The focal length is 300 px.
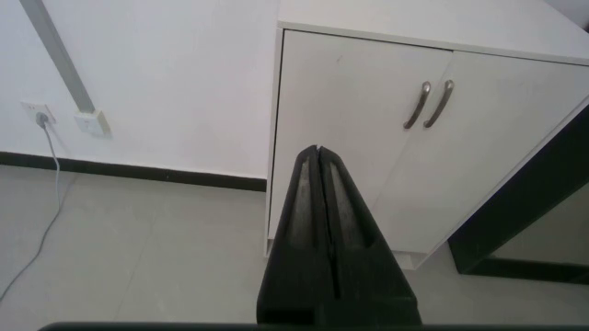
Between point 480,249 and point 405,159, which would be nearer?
point 405,159

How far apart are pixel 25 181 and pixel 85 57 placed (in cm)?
51.9

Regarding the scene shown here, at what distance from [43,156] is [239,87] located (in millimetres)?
676

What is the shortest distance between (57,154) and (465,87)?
1050mm

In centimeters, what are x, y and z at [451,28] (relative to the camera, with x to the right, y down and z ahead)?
(20.0, -17.6, 38.0)

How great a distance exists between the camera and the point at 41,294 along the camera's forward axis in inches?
28.58

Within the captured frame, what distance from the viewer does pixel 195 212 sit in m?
0.89

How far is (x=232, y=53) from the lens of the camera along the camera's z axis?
63.0cm

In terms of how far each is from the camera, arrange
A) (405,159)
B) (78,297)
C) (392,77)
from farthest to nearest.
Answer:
(78,297)
(405,159)
(392,77)

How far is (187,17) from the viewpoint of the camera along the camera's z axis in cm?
58.2

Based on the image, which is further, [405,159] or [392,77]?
[405,159]

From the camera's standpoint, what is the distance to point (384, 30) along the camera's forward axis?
1.146 feet

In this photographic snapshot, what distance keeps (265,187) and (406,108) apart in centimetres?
59.7

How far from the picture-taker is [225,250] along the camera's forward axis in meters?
0.83

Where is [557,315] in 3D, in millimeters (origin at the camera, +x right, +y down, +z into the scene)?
(731, 411, 830)

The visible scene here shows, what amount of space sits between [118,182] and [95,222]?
0.14m

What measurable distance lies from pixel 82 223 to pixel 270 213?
22.84 inches

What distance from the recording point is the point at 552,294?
34.16 inches

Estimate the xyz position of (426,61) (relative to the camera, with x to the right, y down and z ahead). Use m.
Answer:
(0.163, -0.130, 0.369)

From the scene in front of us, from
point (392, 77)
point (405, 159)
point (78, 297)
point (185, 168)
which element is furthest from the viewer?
point (185, 168)

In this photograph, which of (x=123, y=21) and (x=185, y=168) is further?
(x=185, y=168)

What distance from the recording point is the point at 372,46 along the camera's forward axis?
35.6 cm

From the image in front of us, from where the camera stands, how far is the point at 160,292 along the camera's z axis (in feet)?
2.46
